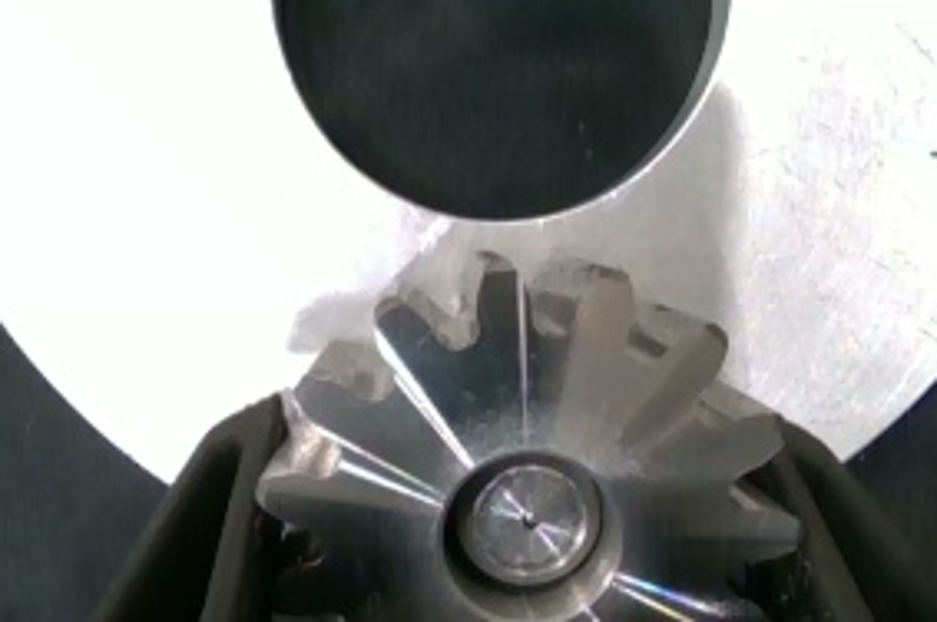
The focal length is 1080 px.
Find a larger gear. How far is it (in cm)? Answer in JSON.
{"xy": [524, 448], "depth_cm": 10.0}
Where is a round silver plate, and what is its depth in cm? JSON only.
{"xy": [187, 246], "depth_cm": 12.4}
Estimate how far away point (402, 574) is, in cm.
10.1
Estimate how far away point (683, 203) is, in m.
0.123
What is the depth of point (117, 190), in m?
0.122
